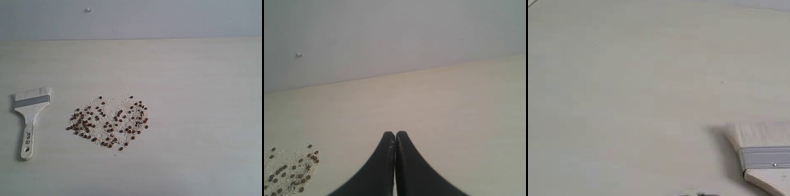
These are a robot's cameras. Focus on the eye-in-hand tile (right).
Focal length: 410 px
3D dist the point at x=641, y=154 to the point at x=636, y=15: 30.2 centimeters
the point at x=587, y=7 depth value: 65.3 centimeters
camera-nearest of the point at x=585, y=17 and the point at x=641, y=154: The point at x=641, y=154
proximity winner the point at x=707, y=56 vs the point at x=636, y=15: The point at x=707, y=56
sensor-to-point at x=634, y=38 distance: 57.1 centimeters
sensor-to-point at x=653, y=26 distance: 60.2 centimeters
